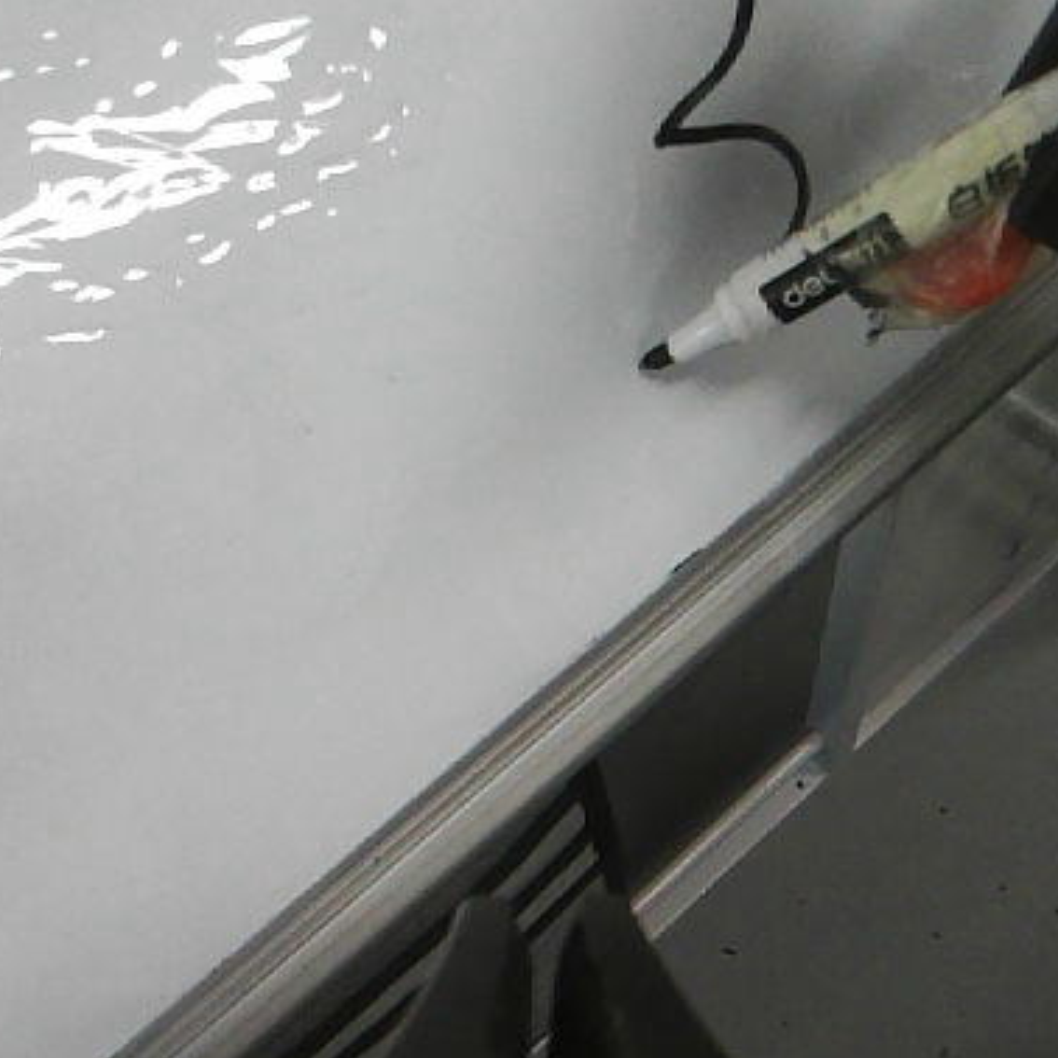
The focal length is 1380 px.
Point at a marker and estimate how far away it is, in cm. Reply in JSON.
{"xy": [961, 174], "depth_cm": 23.2}
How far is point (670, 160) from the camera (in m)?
0.28
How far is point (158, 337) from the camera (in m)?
0.24
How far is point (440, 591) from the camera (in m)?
0.27
